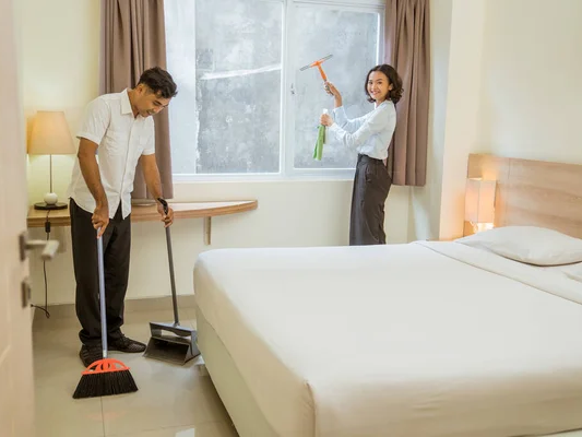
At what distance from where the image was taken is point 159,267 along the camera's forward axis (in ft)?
13.7

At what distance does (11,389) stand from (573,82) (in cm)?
321

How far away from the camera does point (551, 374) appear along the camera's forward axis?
6.12 feet

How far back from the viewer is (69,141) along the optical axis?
3.57 metres

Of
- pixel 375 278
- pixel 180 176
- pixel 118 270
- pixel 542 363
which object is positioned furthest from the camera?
pixel 180 176

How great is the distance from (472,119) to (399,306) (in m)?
2.27

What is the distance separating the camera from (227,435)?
2588mm

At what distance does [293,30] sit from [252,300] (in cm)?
252

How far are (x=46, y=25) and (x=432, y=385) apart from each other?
3116 mm

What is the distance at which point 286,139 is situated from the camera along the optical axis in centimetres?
444

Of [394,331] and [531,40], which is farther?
[531,40]

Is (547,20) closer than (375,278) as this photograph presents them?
No

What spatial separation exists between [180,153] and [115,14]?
97cm

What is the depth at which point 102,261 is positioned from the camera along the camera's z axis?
3.10 metres

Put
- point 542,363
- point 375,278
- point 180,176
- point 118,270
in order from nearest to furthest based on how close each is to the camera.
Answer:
point 542,363 → point 375,278 → point 118,270 → point 180,176

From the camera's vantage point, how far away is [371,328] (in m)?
2.13

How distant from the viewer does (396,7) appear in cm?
434

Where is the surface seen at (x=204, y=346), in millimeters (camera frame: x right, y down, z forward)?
(-408, 606, 2981)

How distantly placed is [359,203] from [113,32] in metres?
1.89

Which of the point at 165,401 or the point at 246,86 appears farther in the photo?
the point at 246,86

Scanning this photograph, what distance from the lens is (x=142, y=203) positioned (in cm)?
391

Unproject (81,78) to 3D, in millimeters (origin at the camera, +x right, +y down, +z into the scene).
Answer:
(-1267, -848, 3802)

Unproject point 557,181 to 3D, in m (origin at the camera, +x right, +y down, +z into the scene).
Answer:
(1.42, -0.20, 3.40)
